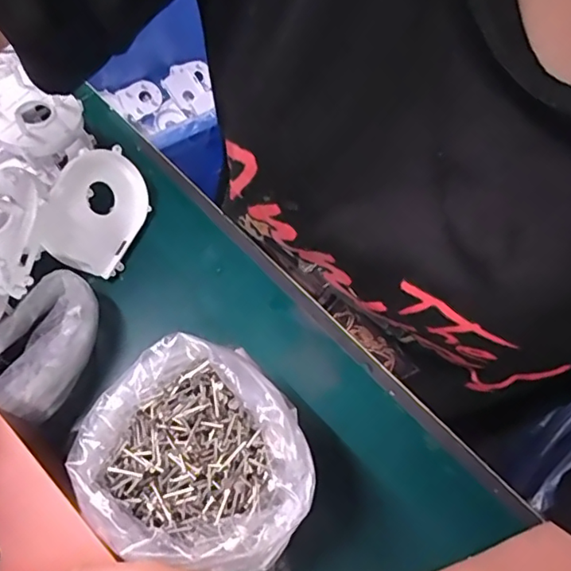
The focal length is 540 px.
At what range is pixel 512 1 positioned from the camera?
0.654ft

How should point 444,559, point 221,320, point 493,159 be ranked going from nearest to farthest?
point 493,159 < point 444,559 < point 221,320

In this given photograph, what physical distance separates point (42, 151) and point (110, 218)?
0.068 metres

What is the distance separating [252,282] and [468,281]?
0.587 ft

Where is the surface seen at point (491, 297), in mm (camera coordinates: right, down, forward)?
(88, 5, 231)

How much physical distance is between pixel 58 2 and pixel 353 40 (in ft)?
0.537

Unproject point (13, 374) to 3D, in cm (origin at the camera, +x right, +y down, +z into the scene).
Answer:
(-15.5, 5.1, 30.5)

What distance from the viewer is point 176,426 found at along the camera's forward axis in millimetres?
272

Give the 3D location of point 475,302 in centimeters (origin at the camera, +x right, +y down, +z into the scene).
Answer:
(8.3, 0.7, 23.5)

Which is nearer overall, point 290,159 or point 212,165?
point 290,159

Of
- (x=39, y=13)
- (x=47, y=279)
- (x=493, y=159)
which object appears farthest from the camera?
(x=47, y=279)

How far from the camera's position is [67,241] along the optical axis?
0.366 metres

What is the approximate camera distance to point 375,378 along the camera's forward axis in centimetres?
35.0

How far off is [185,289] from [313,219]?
148mm

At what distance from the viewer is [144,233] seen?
0.397 m

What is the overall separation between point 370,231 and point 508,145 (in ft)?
0.223

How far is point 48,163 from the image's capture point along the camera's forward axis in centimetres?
38.9

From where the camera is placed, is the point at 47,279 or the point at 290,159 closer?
the point at 290,159

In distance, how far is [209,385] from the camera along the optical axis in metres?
0.272

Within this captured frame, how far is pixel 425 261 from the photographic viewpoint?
24.3cm

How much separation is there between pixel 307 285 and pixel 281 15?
18.6cm

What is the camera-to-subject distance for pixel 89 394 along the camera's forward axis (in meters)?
0.350

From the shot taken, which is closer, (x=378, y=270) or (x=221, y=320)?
(x=378, y=270)
